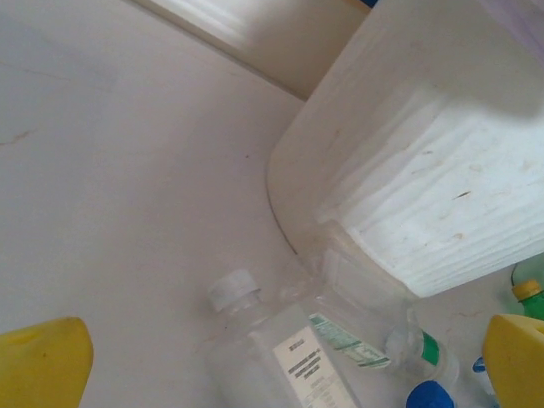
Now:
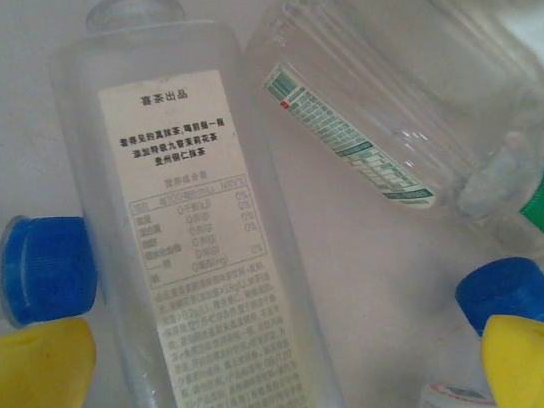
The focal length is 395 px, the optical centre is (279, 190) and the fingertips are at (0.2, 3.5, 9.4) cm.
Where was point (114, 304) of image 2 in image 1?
out of view
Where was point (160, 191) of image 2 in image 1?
[310, 391]
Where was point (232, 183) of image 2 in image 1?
[333, 378]
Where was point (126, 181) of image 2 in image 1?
[297, 390]
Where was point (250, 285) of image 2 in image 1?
out of view
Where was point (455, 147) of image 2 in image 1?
[392, 333]
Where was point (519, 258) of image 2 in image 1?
[427, 381]
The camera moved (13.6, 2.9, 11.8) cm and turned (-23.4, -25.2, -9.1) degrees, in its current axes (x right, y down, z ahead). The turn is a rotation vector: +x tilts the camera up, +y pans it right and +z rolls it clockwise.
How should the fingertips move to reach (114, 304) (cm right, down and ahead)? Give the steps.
Match in image 1: out of view, so can't triangulate
Depth ≈ 10.0 cm
Right of the camera = (x - centre x) * depth / focal length = (114 - 279) * 10.0 / 395 = -4.2 cm
Down from the camera = (y - centre y) * depth / focal length = (304 - 190) * 10.0 / 395 = 2.9 cm
From the fingertips = (right, down, depth) - fingertips = (-4.2, 2.9, 10.0) - (0.2, 3.5, 9.4) = (-4.4, -0.6, 0.6) cm
Between the fingers? maybe
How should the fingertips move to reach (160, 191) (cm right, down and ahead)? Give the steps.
Match in image 1: (310, 391)
Lens distortion: small
Without the rotation = (310, 391) rotated by (23.4, 25.2, 9.1) degrees = (468, 241)
Shift in x = 468 - 160 = 308 px
Pixels from centre = 468 - 279 = 189 px
Depth = (focal length * move right - pixels from centre * move ahead) / shift = (395 * 13.6 - 189 * 11.8) / 308 = (5372 - 2230.2) / 308 = 3141.8 / 308 = 10.2 cm
Right of the camera = (x - centre x) * depth / focal length = (160 - 279) * 10.2 / 395 = -3.1 cm
Down from the camera = (y - centre y) * depth / focal length = (191 - 190) * 10.2 / 395 = 0.0 cm
From the fingertips = (right, down, depth) - fingertips = (-3.1, 0.0, 10.2) - (0.2, 3.5, 9.4) = (-3.3, -3.5, 0.8) cm
Between the fingers? no
